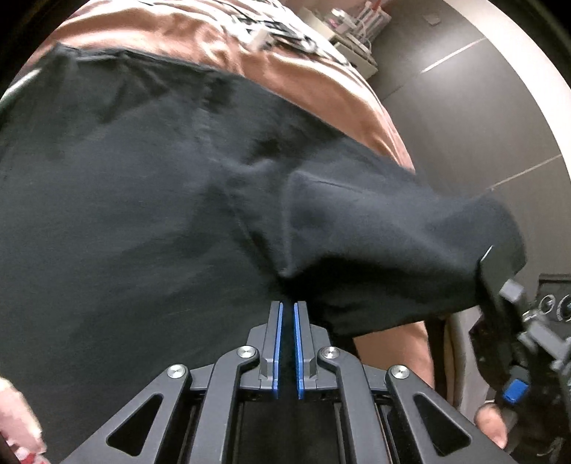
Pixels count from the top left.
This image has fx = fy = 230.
1. Now determine: the spot at pixel <171, 377> or the brown bed cover at <315, 78>, which is farther from the camera? Answer in a sentence.
Of the spot at pixel <171, 377> and the brown bed cover at <315, 78>, the one farther from the camera is the brown bed cover at <315, 78>.
2. From this vantage point, how far off is the spot at pixel <425, 165>? Answer in a sentence.
The photo places the spot at pixel <425, 165> at a depth of 100.3 cm.
3. Tell me the distance from the viewpoint to the spot at pixel <185, 105>. Answer in a sentence.
In this image, the depth of the spot at pixel <185, 105> is roughly 14.2 cm.
